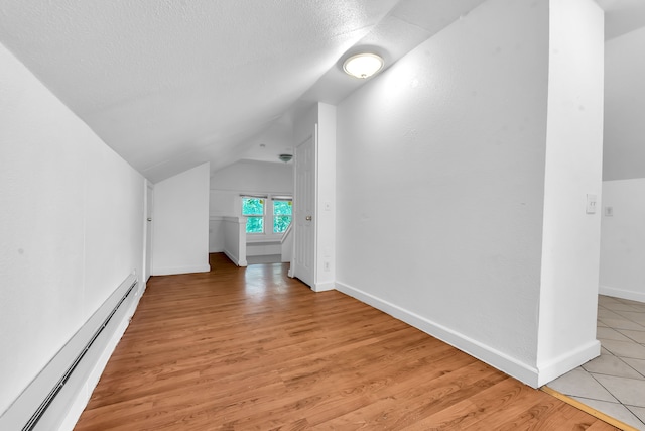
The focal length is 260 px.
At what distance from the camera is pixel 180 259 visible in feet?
14.5

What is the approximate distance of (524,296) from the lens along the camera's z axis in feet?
4.98

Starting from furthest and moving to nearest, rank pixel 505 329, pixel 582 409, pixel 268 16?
pixel 505 329 → pixel 582 409 → pixel 268 16

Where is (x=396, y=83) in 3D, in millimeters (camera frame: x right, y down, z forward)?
(720, -1283, 2480)

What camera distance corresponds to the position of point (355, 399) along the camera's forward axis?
1.33 m

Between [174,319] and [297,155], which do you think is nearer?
[174,319]

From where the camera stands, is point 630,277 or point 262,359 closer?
point 262,359

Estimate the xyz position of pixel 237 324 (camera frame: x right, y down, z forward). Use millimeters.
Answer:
(-763, 975, 2287)

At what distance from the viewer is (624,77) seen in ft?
7.07

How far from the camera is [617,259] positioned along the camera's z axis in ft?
10.1

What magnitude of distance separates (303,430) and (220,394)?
0.52 metres

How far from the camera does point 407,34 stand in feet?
6.82

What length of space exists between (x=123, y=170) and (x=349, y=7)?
2079 mm

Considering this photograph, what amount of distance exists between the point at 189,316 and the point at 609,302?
179 inches

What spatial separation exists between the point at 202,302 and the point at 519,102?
3343mm

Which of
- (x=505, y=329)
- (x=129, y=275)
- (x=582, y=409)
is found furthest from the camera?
(x=129, y=275)

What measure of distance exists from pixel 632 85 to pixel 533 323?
234 cm

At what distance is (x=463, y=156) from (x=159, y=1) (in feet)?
6.18

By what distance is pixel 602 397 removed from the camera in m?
1.34

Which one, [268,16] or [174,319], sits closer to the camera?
[268,16]

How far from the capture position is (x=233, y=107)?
201cm

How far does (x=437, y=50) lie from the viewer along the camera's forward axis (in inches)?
81.0

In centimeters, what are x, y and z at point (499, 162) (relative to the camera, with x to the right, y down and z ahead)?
(114, -35, 165)
